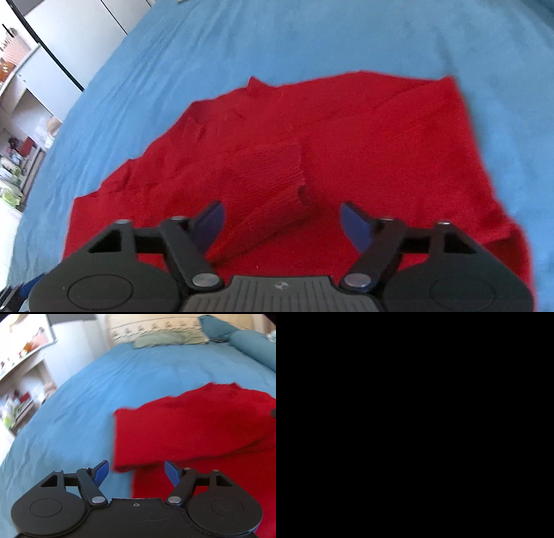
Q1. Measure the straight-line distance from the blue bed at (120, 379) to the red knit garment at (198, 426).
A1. 13.1 inches

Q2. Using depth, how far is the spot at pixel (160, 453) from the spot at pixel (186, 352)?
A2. 27.4 inches

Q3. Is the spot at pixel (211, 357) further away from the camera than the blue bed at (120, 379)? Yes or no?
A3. yes

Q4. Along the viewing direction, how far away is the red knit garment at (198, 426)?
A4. 7.8 inches

